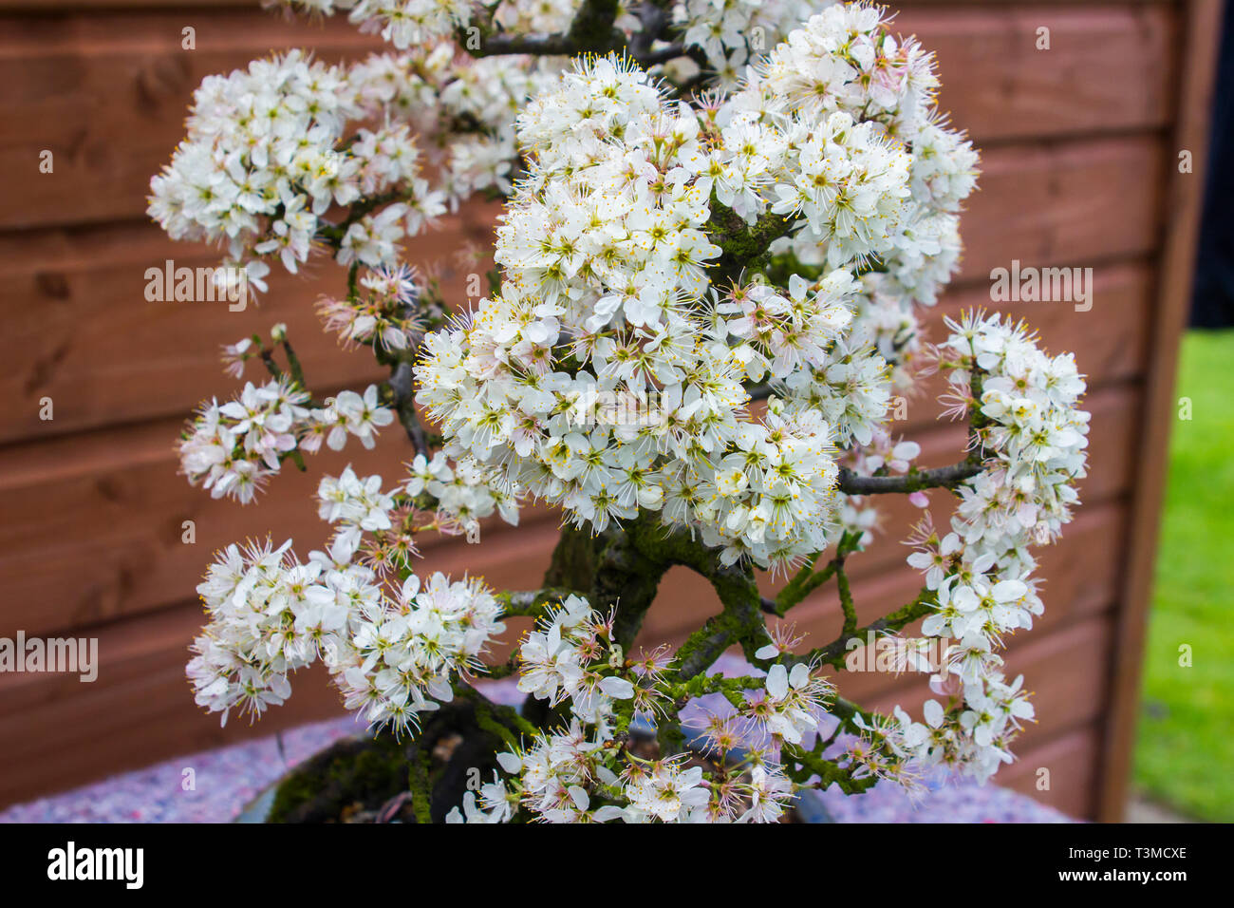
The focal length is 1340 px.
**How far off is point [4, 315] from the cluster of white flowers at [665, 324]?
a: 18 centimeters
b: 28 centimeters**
b

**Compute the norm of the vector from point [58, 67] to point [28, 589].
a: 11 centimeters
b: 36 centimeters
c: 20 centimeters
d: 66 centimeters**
c

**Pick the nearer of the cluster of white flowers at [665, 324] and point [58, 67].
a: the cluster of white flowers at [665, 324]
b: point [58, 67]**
a

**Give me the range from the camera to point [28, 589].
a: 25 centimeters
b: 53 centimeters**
b

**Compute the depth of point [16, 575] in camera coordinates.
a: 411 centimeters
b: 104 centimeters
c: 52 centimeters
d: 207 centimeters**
c

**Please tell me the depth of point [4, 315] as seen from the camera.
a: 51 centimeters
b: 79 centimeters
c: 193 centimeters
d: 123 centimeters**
a

